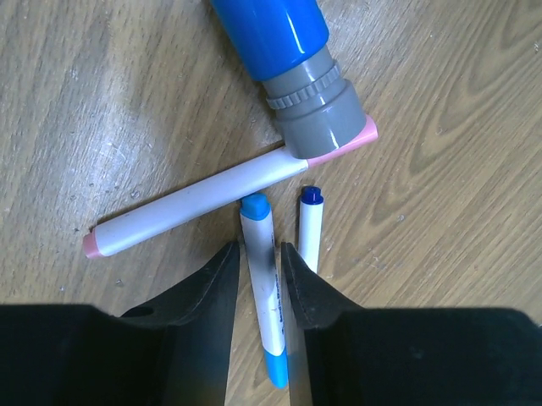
1. Width across the blue cap at (255, 205), please.
1.2 centimetres
2. What depth would a depth sensor at the camera report for the blue cap at (255, 205)?
13.3 centimetres
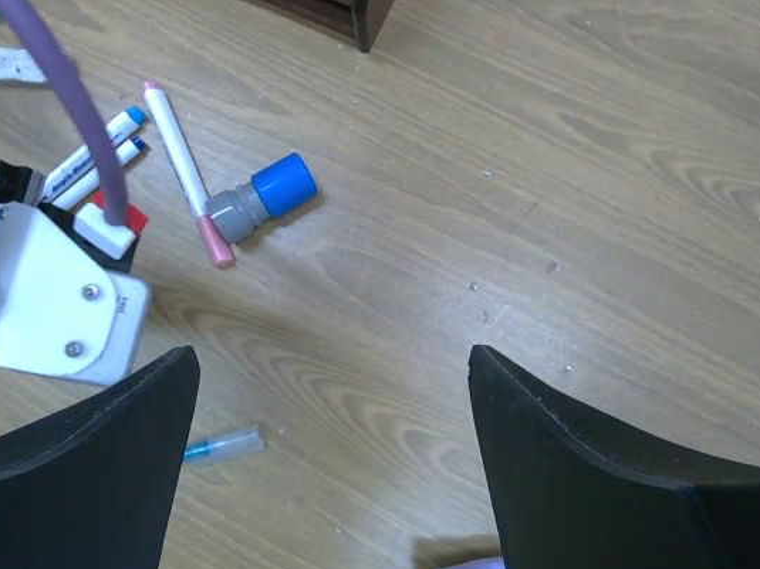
3. What depth would a depth sensor at the camera report for the marker at (158, 104)?
34.0 centimetres
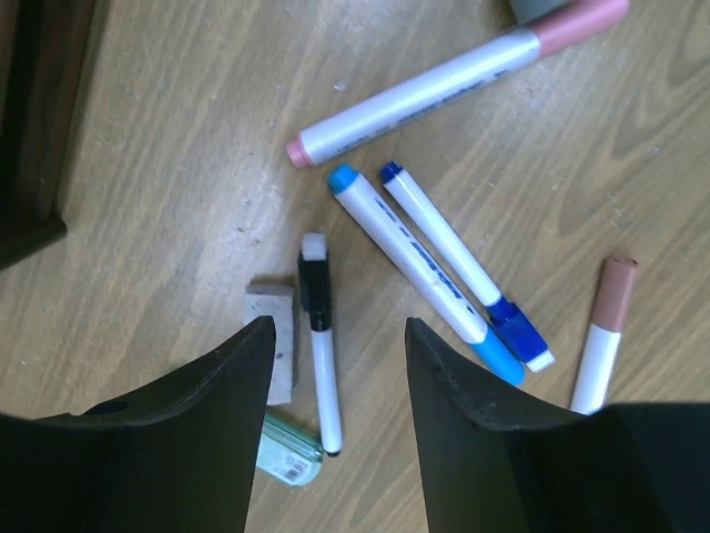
4. What depth would a depth sensor at the camera report for the pen at (314, 272)?
17.0 centimetres
